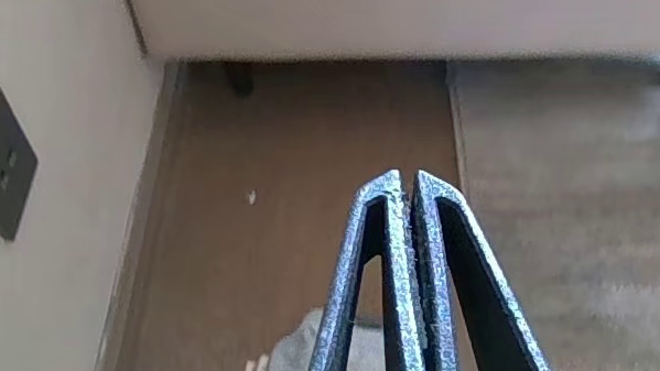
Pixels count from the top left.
How far does the camera sit from the cloth seen at (289, 368)?
(a) 158.2 cm (b) 78.8 cm
Answer: b
closer one? the point at (406, 72) / the point at (19, 316)
(a) the point at (406, 72) (b) the point at (19, 316)
Answer: b
how far is the cloth seen at (289, 368) from the point at (639, 84) in real life
(a) 68.2 cm (b) 24.0 cm (c) 40.4 cm
Answer: a
Need depth of the point at (195, 82) from the camera.
(a) 111.2 cm (b) 236.6 cm
Answer: a
Tell me the distance from the viewpoint to the point at (490, 75).
(a) 109.3 cm (b) 55.6 cm (c) 28.3 cm (d) 214.8 cm
Answer: a
